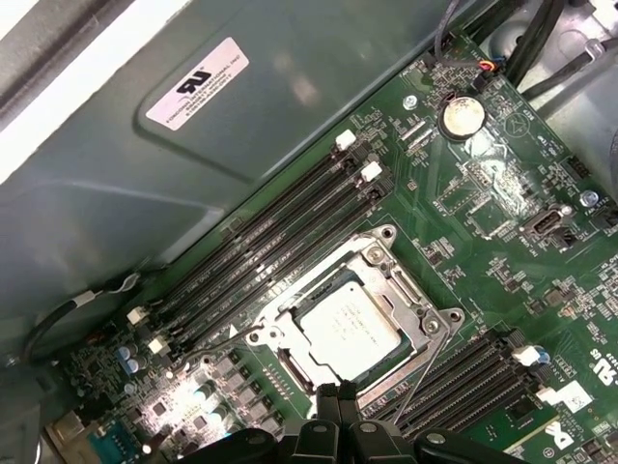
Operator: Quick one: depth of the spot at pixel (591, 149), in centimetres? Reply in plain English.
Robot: Close to 19.8 centimetres.
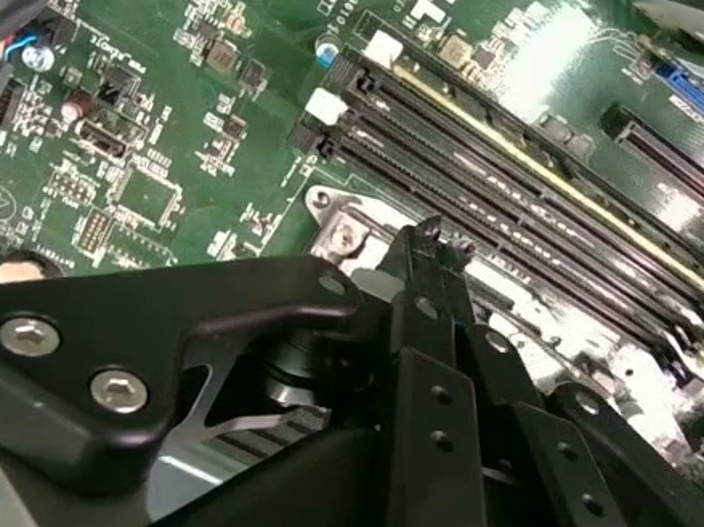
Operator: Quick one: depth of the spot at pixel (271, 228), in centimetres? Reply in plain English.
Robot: Close to 20.2 centimetres.
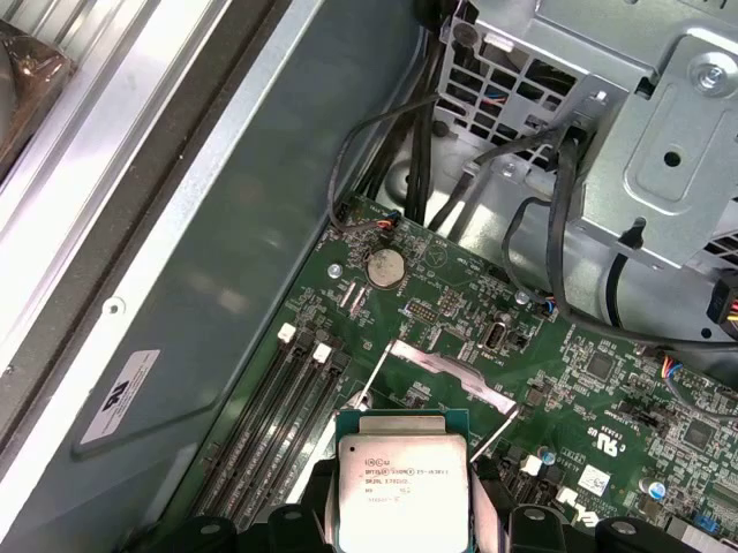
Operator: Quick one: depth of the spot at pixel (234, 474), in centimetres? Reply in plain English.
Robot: Close to 23.6 centimetres.
